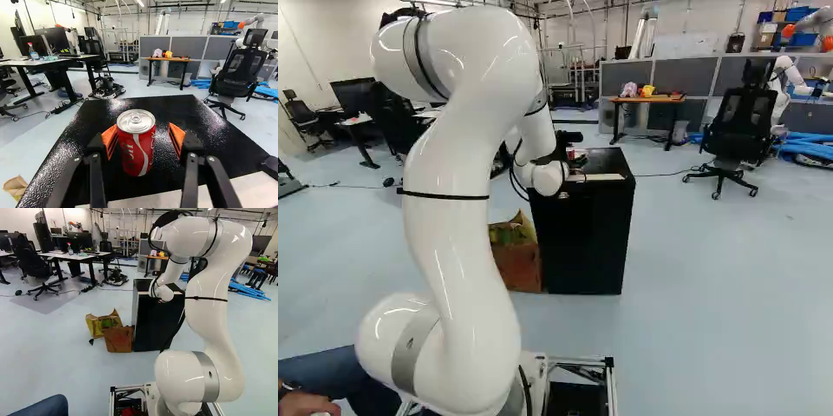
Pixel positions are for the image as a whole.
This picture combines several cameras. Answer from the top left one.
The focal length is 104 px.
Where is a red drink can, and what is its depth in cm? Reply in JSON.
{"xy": [137, 145], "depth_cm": 13.7}
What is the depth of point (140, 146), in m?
0.139
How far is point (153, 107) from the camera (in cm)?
37.7
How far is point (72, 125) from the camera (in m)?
0.282
